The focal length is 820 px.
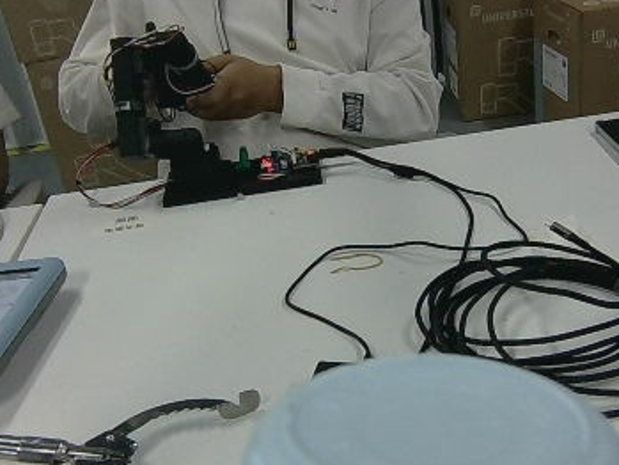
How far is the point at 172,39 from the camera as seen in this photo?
1047 millimetres

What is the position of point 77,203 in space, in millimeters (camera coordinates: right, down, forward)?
(-293, -37, 1064)

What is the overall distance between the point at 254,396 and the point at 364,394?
54.8 cm

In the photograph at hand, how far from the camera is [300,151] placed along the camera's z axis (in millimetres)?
1053

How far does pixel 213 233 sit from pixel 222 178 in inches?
4.17

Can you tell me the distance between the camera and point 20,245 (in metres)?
0.978

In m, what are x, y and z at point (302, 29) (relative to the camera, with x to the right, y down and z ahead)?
(-0.011, -0.317, 1.295)

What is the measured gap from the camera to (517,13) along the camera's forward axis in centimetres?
277.0

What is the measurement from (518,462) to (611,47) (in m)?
2.549

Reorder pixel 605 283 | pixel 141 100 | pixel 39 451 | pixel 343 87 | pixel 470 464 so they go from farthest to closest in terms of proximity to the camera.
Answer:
1. pixel 343 87
2. pixel 141 100
3. pixel 605 283
4. pixel 39 451
5. pixel 470 464

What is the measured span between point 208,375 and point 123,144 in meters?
0.401

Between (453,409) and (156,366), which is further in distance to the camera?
(156,366)

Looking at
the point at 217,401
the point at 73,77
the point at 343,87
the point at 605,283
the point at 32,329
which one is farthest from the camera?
the point at 73,77

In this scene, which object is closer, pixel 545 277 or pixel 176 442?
pixel 176 442

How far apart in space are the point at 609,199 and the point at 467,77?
2101mm

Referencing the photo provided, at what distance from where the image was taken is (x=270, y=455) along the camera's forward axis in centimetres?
11.2

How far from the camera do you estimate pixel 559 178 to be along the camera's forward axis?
3.050 feet

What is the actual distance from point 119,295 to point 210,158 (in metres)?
0.237

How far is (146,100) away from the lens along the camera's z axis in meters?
1.046

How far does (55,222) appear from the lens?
1025mm

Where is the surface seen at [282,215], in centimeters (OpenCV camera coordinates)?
(-3.0, -1.9, 95.0)

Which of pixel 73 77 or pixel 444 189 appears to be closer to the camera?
pixel 444 189

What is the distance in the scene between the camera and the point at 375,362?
13.7 centimetres
